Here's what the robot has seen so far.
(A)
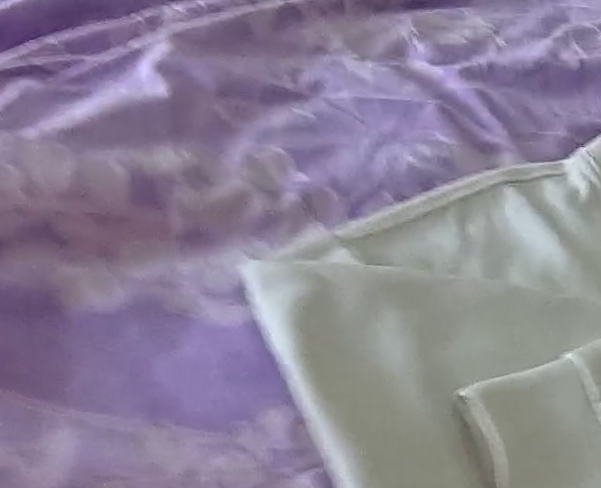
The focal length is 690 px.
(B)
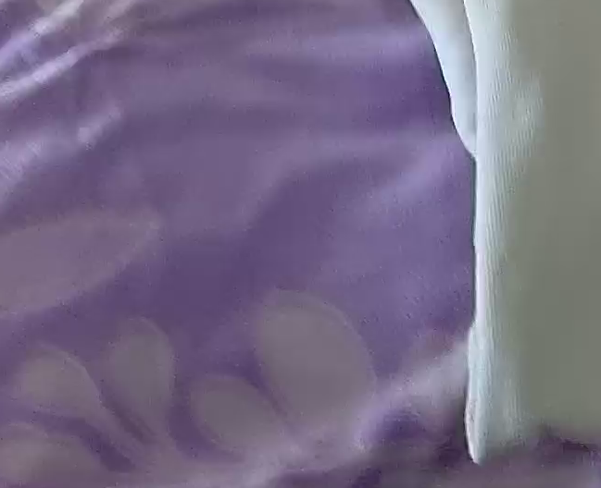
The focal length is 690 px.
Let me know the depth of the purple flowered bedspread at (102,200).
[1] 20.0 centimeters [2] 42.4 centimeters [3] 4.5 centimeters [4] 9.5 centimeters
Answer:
[1] 20.0 centimeters
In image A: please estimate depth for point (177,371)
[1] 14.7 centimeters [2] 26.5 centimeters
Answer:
[2] 26.5 centimeters
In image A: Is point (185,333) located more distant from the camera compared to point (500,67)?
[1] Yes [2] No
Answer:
[2] No
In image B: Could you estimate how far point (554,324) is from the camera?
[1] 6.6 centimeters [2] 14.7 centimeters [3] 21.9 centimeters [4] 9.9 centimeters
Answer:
[2] 14.7 centimeters
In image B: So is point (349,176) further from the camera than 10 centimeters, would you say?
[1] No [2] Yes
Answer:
[2] Yes
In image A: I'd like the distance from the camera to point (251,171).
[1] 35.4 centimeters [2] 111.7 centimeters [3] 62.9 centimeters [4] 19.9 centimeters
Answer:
[1] 35.4 centimeters
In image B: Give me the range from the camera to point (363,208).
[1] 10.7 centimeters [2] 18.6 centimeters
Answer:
[2] 18.6 centimeters
